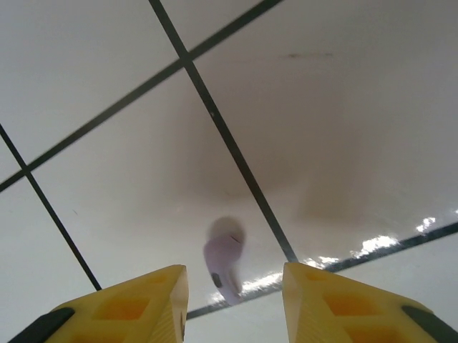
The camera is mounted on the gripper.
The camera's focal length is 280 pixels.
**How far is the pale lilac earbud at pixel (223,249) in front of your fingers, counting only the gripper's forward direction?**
27 millimeters from the fingertips.

